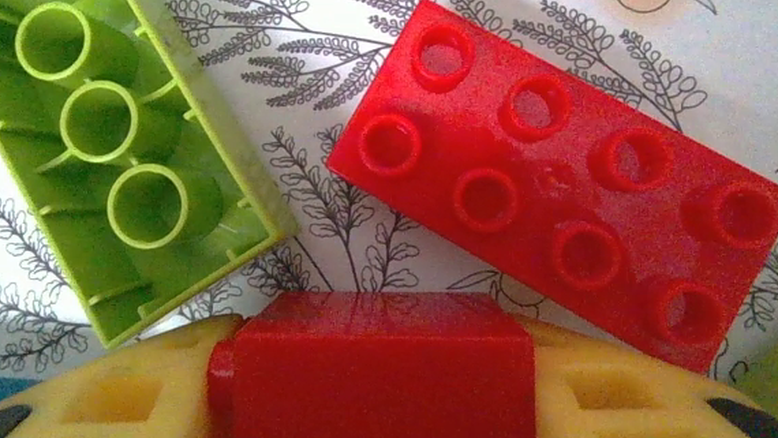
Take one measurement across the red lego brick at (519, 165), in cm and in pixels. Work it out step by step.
Actual size ~ 6.4 cm
Opposite edges: (370, 86), (748, 288)
Size in pixels = sqrt((748 - 370)**2 + (288 - 86)**2) = 429 px
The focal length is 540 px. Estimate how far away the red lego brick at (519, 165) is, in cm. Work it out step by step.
Distance from the camera = focal length * actual size / size in pixels = 540 * 6.4 / 429 = 8.1 cm
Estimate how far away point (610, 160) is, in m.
0.08
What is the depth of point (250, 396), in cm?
6.8
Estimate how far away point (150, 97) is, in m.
0.09
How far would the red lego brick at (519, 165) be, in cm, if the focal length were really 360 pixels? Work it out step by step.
Distance from the camera = focal length * actual size / size in pixels = 360 * 6.4 / 429 = 5.4 cm
